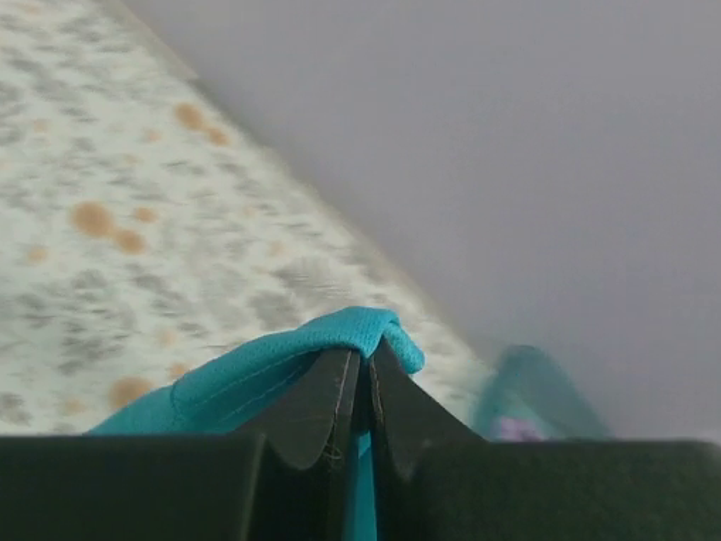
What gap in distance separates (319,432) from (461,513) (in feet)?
0.173

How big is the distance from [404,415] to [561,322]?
2.627 feet

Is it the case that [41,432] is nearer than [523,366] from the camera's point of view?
Yes

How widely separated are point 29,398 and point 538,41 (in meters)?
0.585

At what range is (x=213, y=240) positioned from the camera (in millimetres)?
635

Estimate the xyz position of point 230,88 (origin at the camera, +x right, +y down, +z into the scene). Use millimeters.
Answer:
(-169, -236, 725)

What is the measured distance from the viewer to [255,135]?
2.450ft

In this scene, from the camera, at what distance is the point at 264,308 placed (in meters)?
0.644

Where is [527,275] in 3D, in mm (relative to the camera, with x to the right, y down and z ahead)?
(239, 7, 790)

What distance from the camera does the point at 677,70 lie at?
555mm

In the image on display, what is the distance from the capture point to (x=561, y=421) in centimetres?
90.6

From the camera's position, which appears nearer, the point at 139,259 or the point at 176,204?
the point at 139,259

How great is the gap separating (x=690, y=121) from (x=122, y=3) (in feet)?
2.209

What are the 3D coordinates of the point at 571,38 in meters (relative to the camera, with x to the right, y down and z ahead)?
(0.216, -0.237, 0.566)

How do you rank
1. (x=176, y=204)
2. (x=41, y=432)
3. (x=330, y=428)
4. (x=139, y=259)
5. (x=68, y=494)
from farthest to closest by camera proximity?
1. (x=176, y=204)
2. (x=139, y=259)
3. (x=41, y=432)
4. (x=330, y=428)
5. (x=68, y=494)

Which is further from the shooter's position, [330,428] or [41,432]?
[41,432]

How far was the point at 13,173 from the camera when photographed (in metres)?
0.513

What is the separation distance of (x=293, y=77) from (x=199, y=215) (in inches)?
8.29

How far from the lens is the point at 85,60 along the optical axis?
615 mm

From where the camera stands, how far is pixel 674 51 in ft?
1.788

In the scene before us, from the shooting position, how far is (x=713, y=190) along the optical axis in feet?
2.053

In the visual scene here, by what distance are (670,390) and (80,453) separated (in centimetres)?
98.9

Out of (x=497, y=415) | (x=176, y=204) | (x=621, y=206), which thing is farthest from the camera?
(x=497, y=415)
